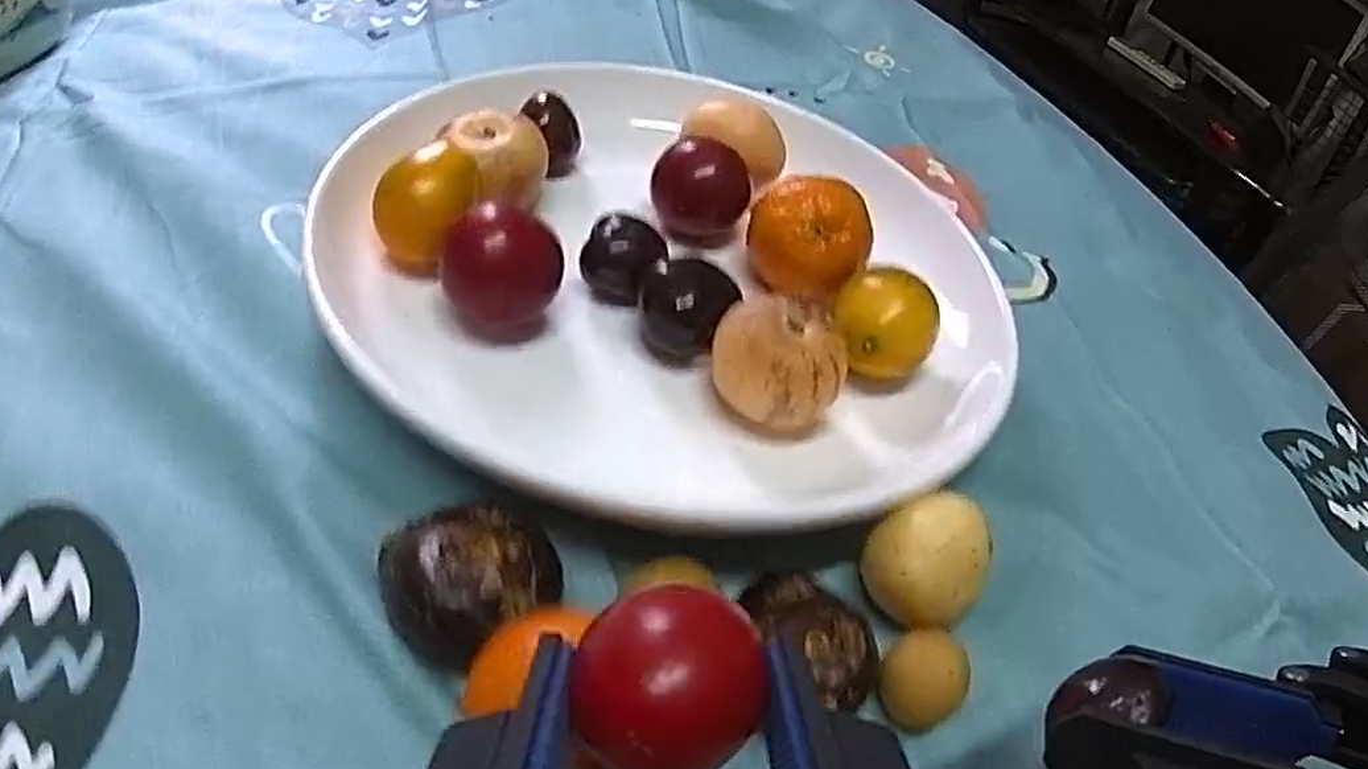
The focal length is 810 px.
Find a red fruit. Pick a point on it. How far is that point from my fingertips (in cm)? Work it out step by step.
Where the fingertips would meet: at (663, 659), depth ≈ 13.1 cm
Red fruit: at (667, 703), depth ≈ 10.5 cm
Ahead = object depth - fingertip depth = 10.5 - 13.1 = -2.6 cm
Right of the fingertips ≈ 0.1 cm
Down from the fingertips ≈ -0.1 cm
Total distance = √(ahead² + right² + down²) = √((-2.6)² + 0.1² + (-0.1)²) = 2.6 cm
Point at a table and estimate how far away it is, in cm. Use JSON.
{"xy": [165, 350], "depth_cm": 23.4}
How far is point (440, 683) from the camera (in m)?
0.187
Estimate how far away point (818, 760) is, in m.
0.090
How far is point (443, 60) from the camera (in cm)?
40.3
